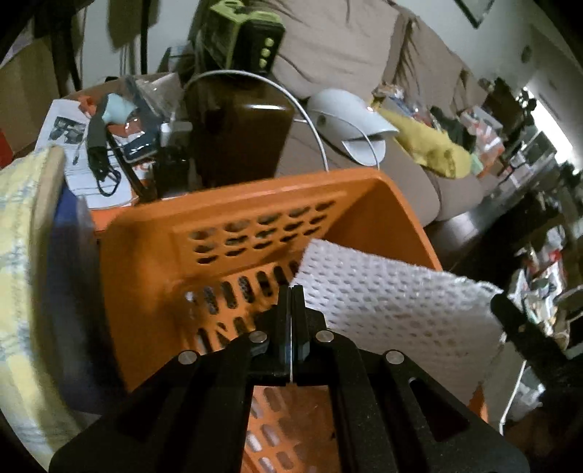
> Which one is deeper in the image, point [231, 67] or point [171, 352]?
point [231, 67]
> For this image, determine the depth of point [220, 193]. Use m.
0.138
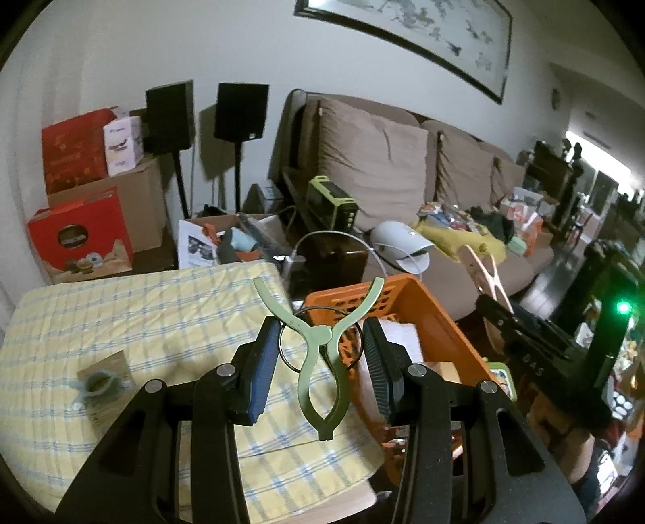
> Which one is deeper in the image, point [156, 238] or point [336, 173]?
point [336, 173]
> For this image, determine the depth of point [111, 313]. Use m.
0.272
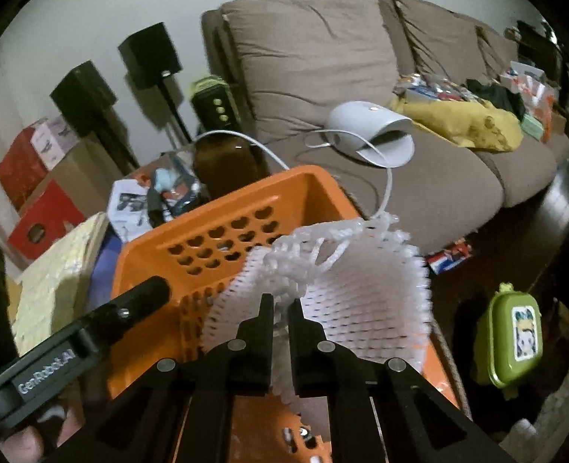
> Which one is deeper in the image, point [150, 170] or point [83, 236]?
point [150, 170]
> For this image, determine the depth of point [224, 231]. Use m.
0.230
